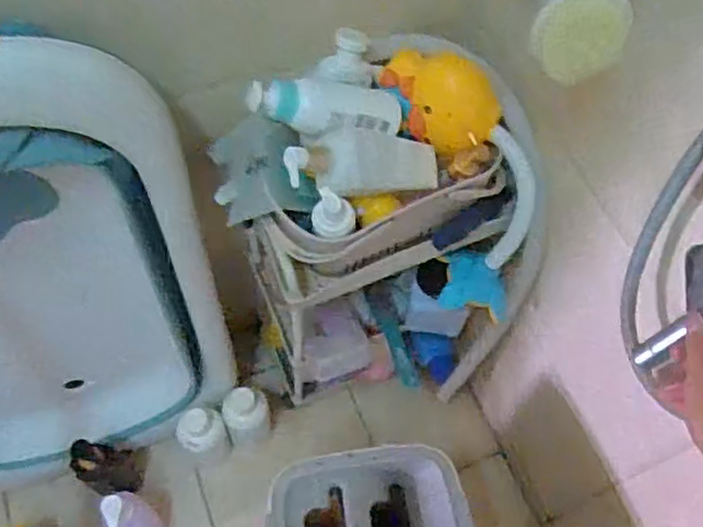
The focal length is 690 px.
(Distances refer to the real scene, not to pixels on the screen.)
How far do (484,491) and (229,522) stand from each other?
17.43 inches

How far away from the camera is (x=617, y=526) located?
948 mm

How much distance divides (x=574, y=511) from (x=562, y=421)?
17.3 centimetres

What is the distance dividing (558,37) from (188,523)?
1.031m

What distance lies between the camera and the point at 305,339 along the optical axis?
3.183ft

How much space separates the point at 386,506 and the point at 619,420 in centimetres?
31.6

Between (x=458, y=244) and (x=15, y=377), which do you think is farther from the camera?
(x=15, y=377)

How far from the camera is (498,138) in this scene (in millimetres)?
793

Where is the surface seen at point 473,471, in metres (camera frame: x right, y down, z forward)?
(0.215, 0.366, 1.216)

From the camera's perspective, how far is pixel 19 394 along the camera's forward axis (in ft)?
3.574

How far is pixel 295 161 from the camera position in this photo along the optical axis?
0.699 meters

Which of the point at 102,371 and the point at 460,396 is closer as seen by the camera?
the point at 102,371

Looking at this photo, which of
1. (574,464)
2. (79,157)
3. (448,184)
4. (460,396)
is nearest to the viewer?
(79,157)

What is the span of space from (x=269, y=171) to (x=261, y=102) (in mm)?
93

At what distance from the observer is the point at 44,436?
113.4 centimetres

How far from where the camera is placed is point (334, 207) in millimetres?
716

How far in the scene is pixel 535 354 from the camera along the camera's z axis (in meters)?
1.003

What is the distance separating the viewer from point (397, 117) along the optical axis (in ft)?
2.512

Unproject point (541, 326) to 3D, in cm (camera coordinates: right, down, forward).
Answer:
(26.5, 8.7, 96.0)

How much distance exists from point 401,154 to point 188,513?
2.590 ft

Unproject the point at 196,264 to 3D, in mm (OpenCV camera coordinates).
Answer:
(-200, 1, 903)

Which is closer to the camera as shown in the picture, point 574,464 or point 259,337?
point 574,464

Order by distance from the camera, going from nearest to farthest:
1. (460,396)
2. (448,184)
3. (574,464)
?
(448,184)
(574,464)
(460,396)
